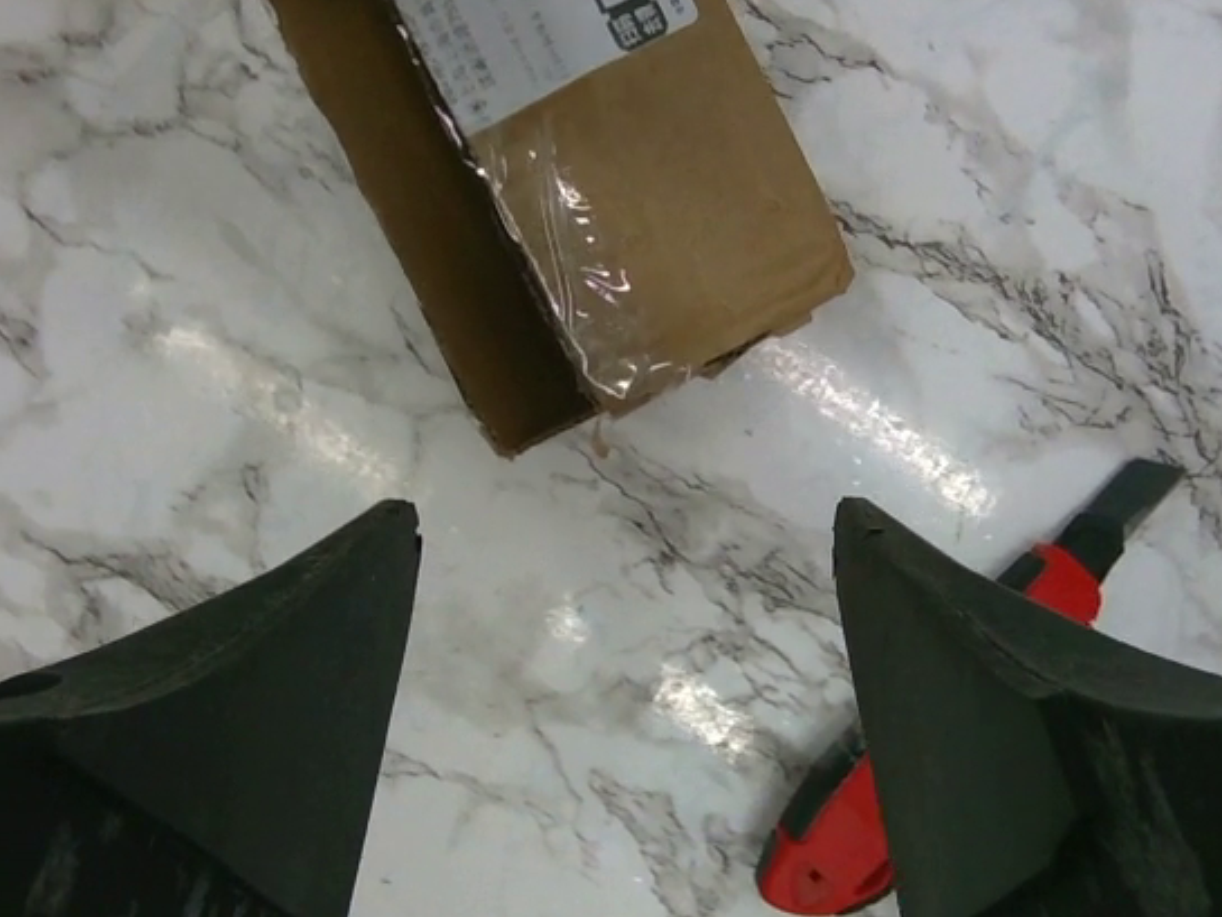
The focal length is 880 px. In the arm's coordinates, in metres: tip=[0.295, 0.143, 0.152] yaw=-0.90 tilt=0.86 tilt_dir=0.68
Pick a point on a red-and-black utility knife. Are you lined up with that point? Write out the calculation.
Red-and-black utility knife: at (826, 866)
Going straight down, the gripper lands at: (648, 462)
Gap right in the picture ≈ 0.053 m
Gap up in the picture ≈ -0.124 m
Picture right, in the arm's axes = (cos(yaw), sin(yaw)) = (cos(-0.90), sin(-0.90)) = (0.622, -0.783)
Picture up, in the arm's axes = (-sin(yaw), cos(yaw)) = (0.783, 0.622)
Move = gap right · picture right + gap up · picture up = 0.053 · (0.622, -0.783) + (-0.124) · (0.783, 0.622) = (-0.064, -0.119) m
New position = tip + move = (0.295, 0.143) + (-0.064, -0.119) = (0.231, 0.024) m
Length of the move = √((-0.064)² + (-0.119)²) = 0.135 m
Lined up (within 0.02 m)? 0.135 ≥ 0.02, so no
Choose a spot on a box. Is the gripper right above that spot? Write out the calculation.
Box: at (588, 182)
Going straight down, the gripper lands at: (648, 462)
Gap right in the picture ≈ -0.010 m
Gap up in the picture ≈ 0.072 m
Picture right, in the arm's axes = (cos(yaw), sin(yaw)) = (cos(-0.90), sin(-0.90)) = (0.622, -0.783)
Picture up, in the arm's axes = (-sin(yaw), cos(yaw)) = (0.783, 0.622)
Move = gap right · picture right + gap up · picture up = -0.010 · (0.622, -0.783) + 0.072 · (0.783, 0.622) = (0.050, 0.053) m
New position = tip + move = (0.295, 0.143) + (0.050, 0.053) = (0.345, 0.196) m
Length of the move = √(0.050² + 0.053²) = 0.073 m
Lined up (within 0.02 m)? 0.073 ≥ 0.02, so no
